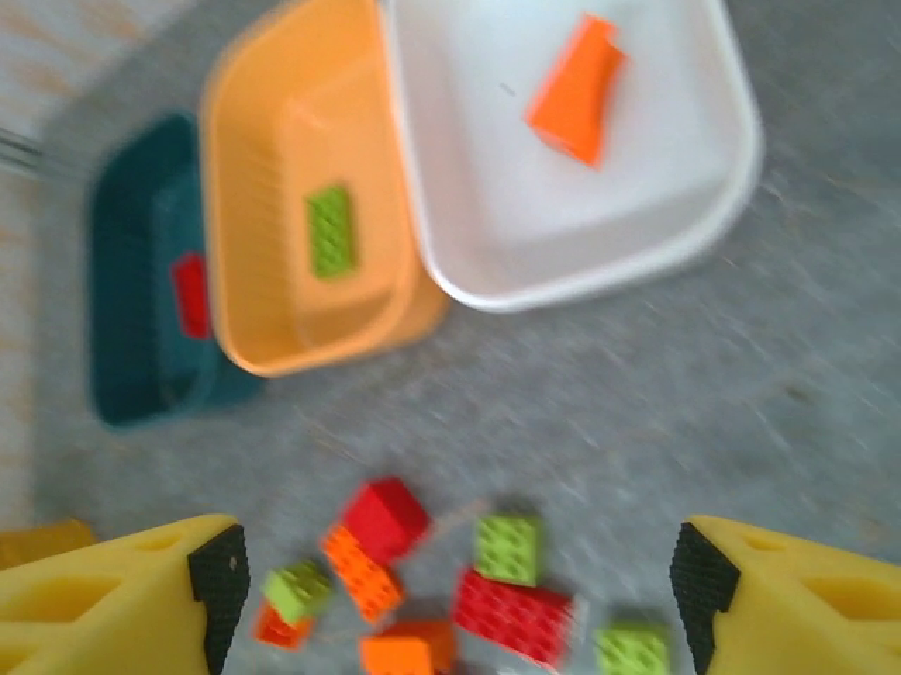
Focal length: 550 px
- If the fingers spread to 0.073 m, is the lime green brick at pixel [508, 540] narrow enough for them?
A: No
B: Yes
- B
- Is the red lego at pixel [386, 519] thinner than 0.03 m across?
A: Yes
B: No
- B
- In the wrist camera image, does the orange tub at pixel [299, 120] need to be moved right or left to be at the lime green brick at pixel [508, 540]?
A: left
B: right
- B
